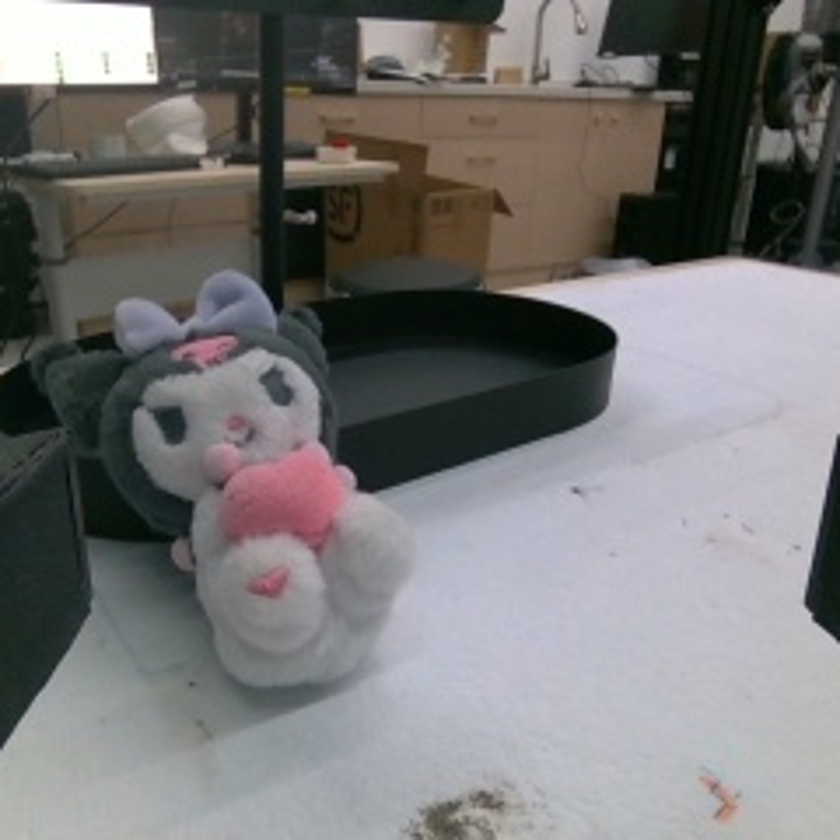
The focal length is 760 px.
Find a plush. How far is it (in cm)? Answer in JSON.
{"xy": [239, 488], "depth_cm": 17.5}
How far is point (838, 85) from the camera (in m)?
3.212
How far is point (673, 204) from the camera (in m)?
3.173
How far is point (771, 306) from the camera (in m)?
0.552
